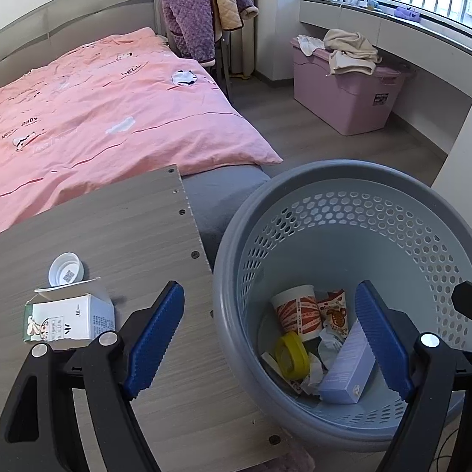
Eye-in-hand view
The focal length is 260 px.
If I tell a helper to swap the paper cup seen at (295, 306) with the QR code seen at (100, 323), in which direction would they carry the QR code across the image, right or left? Right
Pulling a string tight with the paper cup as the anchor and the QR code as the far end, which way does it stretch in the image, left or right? Left
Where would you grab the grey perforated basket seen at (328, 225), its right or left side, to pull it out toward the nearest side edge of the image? Right
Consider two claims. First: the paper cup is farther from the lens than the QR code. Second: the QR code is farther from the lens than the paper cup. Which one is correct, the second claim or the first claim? The first claim
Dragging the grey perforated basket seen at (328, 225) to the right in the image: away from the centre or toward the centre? Away from the centre
